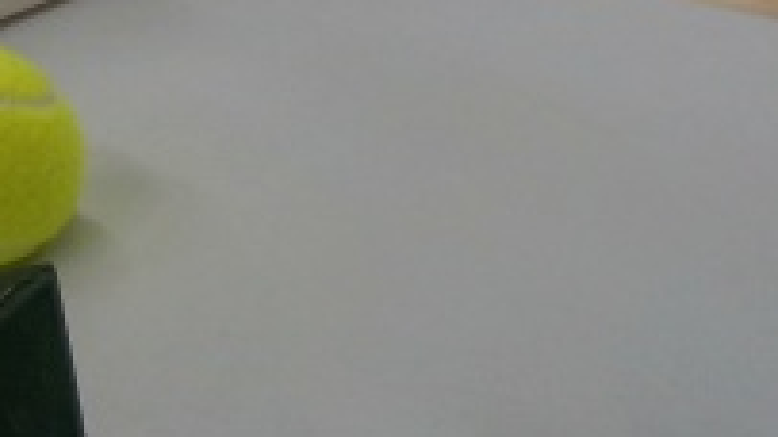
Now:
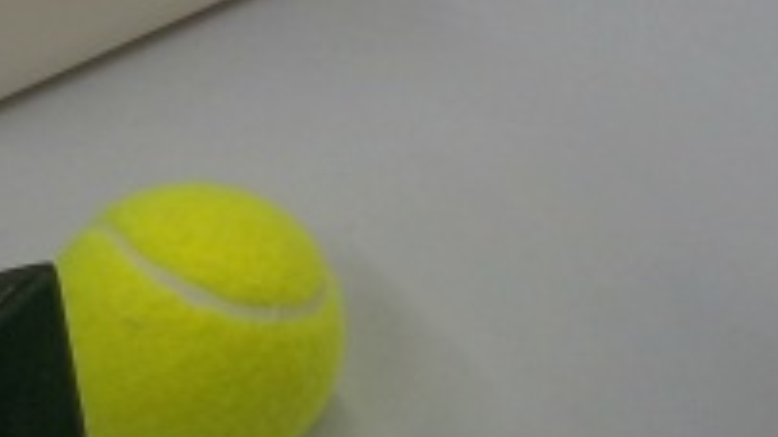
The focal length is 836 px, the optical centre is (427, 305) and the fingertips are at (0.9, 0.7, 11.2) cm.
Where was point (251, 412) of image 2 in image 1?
[5, 174]
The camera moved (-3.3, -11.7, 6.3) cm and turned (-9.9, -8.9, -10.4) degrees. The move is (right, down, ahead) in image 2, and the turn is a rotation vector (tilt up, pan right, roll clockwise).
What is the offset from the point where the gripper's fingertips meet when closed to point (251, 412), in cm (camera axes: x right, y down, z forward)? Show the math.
In image 1: (5, 174)
Lens distortion: small
Corrected for the turn = (5, 174) rotated by (9.9, 8.9, 10.4) degrees = (183, -29)
Parallax in y = -29 - 412 = -441 px
Pixels from centre = -29 - 305 = -334 px
Depth = (focal length * move down - pixels from centre * move ahead) / parallax = (836 * (-11.7) - (-334) * 6.3) / (-441) = (-9781.2 - (-2104.2)) / (-441) = -7677 / (-441) = 17.4 cm
Right of the camera = (x - centre x) * depth / focal length = (251 - 427) * 17.4 / 836 = -3.7 cm
Down from the camera = (y - centre y) * depth / focal length = (412 - 305) * 17.4 / 836 = 2.2 cm
From the fingertips = (right, down, depth) - fingertips = (-3.7, 2.2, 17.4) - (0.9, 0.7, 11.2) = (-4.6, 1.5, 6.2) cm
Is that point where the fingertips would close? no
